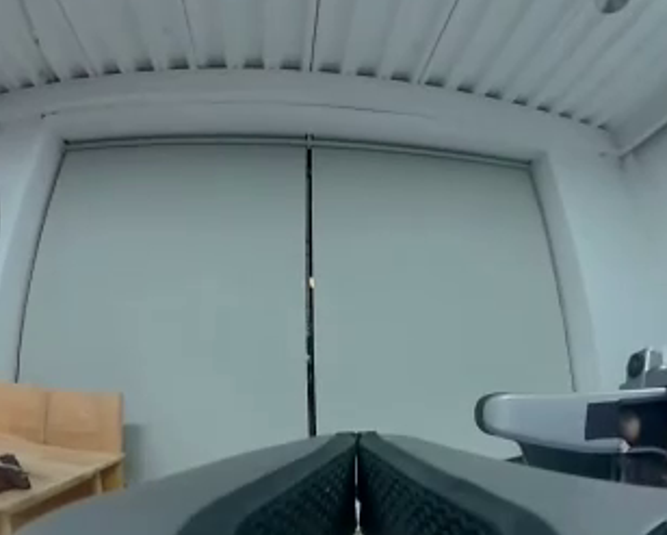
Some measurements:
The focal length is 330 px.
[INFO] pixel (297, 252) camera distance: 185 centimeters.
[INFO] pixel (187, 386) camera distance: 155 centimeters.
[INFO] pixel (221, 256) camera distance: 180 centimeters.
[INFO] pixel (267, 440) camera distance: 151 centimeters.
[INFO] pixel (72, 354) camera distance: 152 centimeters.
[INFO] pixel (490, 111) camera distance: 208 centimeters.
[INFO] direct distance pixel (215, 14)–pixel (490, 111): 189 centimeters.
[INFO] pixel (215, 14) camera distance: 151 centimeters.
